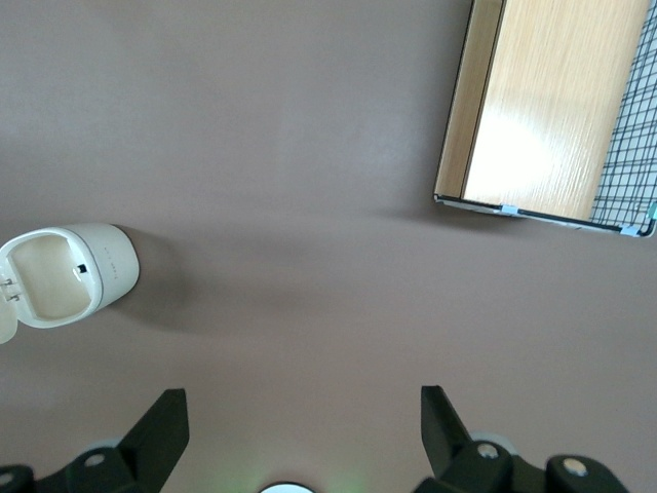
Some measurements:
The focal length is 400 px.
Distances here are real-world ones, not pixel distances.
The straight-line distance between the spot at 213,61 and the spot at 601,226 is 55.7cm.
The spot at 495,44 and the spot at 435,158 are 19.5cm apart.
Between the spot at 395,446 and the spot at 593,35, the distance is 66.2cm.
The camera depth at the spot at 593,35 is 43.0cm.
